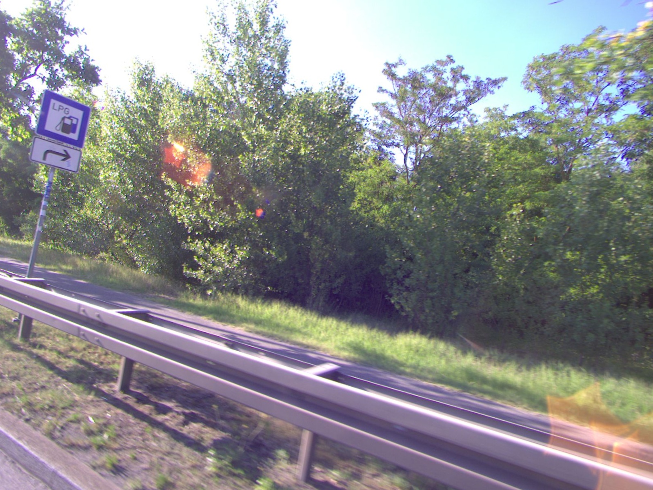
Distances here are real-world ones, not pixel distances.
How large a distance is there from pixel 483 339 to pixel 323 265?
5783 mm

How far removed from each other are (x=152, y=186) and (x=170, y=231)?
2.94 metres

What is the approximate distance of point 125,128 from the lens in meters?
12.3

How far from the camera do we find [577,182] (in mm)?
7866

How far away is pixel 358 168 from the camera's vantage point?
11.6 m

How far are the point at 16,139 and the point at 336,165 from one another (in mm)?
7435

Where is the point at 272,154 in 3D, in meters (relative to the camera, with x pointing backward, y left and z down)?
(-9.68, 1.30, -2.09)

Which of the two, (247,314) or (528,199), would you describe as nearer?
(247,314)

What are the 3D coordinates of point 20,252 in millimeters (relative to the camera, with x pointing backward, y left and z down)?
(-17805, 13740, 353)

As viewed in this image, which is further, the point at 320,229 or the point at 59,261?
the point at 59,261

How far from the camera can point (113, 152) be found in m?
13.1

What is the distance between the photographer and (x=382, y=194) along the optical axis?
19.5m

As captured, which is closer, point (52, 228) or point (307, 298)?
point (307, 298)

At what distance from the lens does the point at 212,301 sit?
9.56 metres

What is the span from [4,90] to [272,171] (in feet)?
17.8

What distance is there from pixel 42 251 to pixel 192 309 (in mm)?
13439

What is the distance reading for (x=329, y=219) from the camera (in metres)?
10.6

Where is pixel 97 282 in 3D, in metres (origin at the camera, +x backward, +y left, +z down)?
(-10.77, 6.21, 0.99)

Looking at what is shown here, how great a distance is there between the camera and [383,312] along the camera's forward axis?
1638cm

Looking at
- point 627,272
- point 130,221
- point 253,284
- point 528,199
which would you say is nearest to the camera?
point 627,272

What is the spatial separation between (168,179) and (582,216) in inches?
447

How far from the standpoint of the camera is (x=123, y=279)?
38.5 ft

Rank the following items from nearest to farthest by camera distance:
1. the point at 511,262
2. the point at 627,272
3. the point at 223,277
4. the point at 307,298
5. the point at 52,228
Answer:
the point at 627,272
the point at 511,262
the point at 223,277
the point at 307,298
the point at 52,228
